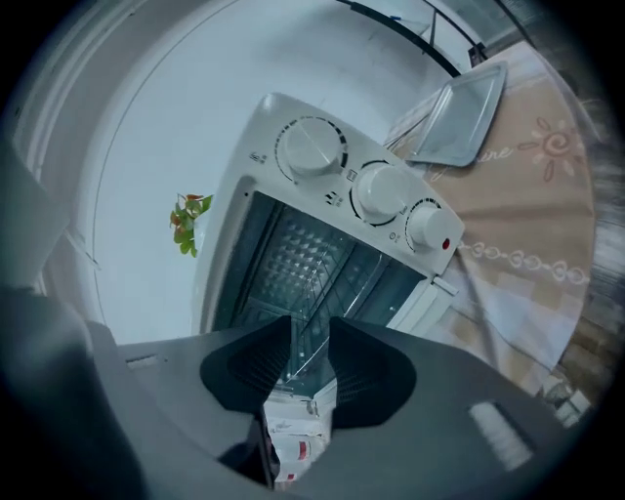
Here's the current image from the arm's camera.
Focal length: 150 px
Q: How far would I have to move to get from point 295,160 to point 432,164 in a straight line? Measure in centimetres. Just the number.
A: 32.5
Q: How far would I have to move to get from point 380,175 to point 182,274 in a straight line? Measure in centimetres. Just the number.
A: 75.6
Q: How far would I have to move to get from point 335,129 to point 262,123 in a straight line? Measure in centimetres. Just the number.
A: 5.4
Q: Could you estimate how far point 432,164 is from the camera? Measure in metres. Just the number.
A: 0.234
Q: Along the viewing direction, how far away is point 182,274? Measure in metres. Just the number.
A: 0.514
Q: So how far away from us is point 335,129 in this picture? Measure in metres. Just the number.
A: 0.092
